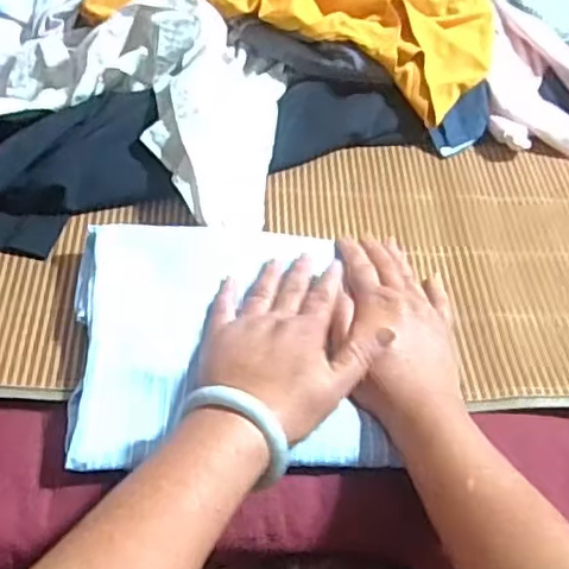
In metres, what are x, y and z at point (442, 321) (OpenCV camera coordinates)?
(0.119, 0.028, 0.573)

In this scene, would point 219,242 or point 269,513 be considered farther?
point 219,242

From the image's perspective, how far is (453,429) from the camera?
467mm

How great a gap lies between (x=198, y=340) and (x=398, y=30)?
37.7 centimetres

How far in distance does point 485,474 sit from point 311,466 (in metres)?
0.119

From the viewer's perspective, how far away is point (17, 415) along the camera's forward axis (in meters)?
0.504

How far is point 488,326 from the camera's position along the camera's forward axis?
1.992 feet

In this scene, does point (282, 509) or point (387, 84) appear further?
point (387, 84)

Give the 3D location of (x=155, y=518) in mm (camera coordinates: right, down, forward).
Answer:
(-68, 122, 380)

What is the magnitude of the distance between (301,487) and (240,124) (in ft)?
1.088

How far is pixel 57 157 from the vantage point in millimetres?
610

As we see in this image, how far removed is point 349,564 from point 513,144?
0.435 metres

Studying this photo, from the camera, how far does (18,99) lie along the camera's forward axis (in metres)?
0.651

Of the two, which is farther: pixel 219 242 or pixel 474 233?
pixel 474 233

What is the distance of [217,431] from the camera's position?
43.2cm

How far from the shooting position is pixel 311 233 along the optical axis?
64.3cm

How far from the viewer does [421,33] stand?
721 mm

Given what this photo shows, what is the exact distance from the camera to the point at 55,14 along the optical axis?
719mm

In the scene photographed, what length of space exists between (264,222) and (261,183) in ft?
0.133

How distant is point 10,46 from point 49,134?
0.628 ft

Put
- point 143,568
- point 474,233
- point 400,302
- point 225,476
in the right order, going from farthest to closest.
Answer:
point 474,233 → point 400,302 → point 225,476 → point 143,568

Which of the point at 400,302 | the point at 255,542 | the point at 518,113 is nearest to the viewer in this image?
the point at 255,542

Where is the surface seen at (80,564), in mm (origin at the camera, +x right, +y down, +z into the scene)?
(-101, 138, 356)
